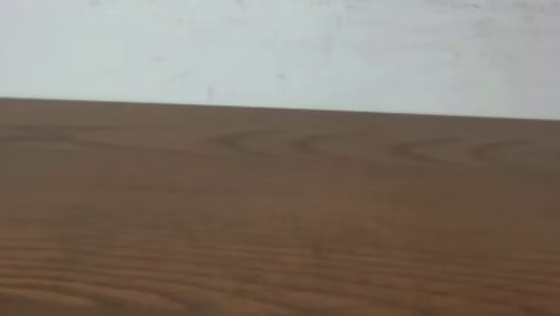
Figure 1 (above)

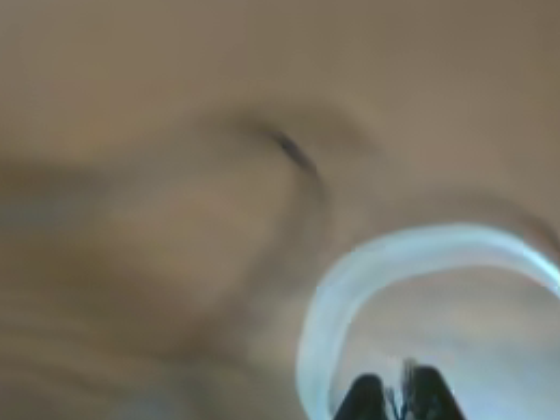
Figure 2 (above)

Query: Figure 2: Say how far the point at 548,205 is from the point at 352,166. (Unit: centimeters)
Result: 8.0 centimetres
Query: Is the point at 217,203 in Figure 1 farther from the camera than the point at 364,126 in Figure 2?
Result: Yes
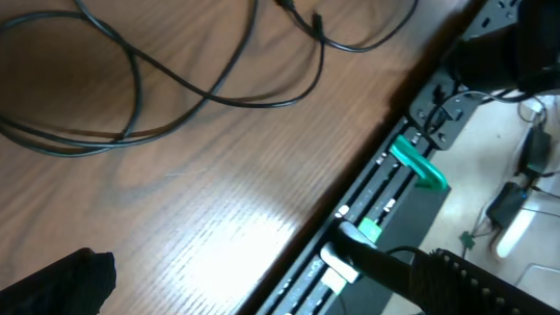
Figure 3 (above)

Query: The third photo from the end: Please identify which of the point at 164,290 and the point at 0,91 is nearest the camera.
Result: The point at 164,290
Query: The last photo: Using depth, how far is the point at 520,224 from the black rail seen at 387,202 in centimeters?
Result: 159.9 centimetres
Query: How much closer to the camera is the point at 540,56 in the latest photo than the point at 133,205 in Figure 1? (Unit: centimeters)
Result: 13.2 centimetres
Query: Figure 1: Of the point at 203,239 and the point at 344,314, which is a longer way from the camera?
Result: The point at 203,239
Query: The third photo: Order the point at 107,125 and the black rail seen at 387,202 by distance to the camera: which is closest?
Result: The point at 107,125
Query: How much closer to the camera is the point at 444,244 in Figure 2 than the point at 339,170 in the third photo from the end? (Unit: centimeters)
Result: 21.1 centimetres
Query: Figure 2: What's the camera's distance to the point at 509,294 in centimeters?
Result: 26.5 centimetres
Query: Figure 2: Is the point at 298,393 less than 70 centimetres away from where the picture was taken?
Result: Yes
